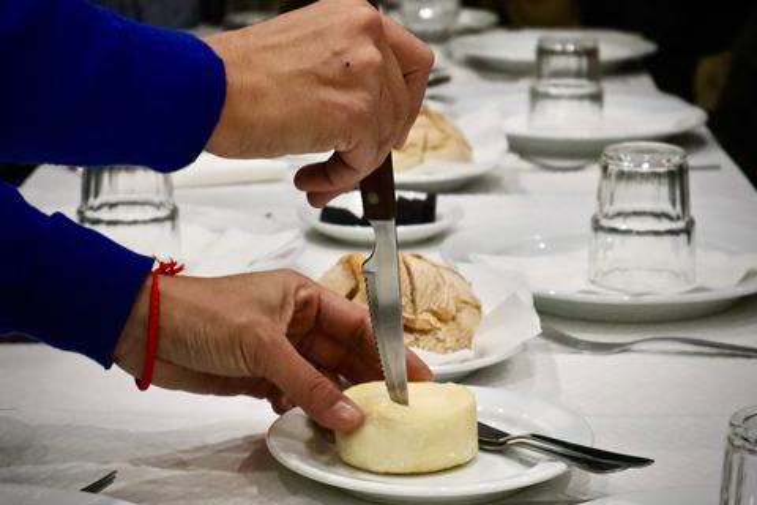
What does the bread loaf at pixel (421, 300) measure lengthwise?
0.106 metres
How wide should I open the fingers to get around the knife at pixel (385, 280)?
0.019 metres
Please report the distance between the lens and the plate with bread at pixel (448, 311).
1.151 metres
